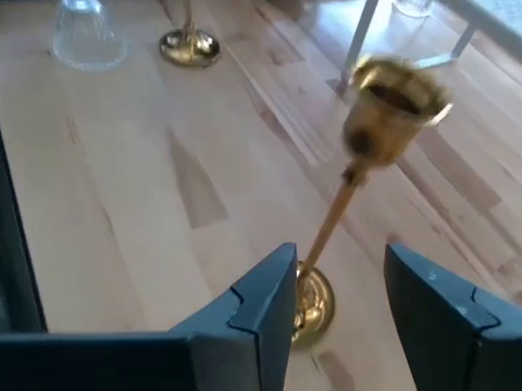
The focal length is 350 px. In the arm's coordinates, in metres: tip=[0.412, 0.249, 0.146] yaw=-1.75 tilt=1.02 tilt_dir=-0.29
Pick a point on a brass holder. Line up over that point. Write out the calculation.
Brass holder: pixel (371, 153)
Where the gripper would land: (286, 364)
Offset right in the image ≈ 0.006 m
Offset up in the image ≈ 0.030 m
Image right, in the arm's axes = (cos(yaw), sin(yaw)) = (cos(-1.75), sin(-1.75)) = (-0.178, -0.984)
Image up, in the arm's axes = (-sin(yaw), cos(yaw)) = (0.984, -0.178)
Move = offset right × image right + offset up × image up = 0.006 × (-0.178, -0.984) + 0.030 × (0.984, -0.178) = (0.028, -0.011) m
Goal = tip + move = (0.412, 0.249) + (0.028, -0.011) = (0.440, 0.238) m
Distance to move = √(0.028² + (-0.011)²) = 0.030 m
Lined up already (within 0.02 m)? 0.030 ≥ 0.02, so no
